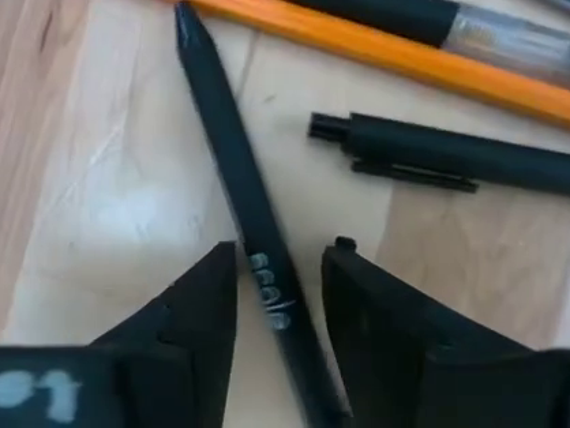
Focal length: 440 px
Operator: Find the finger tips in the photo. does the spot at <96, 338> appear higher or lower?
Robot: Lower.
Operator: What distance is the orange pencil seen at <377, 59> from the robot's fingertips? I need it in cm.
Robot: Approx. 5.3 cm.
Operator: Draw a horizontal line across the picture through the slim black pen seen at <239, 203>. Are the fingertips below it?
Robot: Yes.
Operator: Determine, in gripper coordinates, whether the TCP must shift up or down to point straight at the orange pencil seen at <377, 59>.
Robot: Up.
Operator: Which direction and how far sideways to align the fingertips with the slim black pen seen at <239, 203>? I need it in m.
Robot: 0.011 m left.
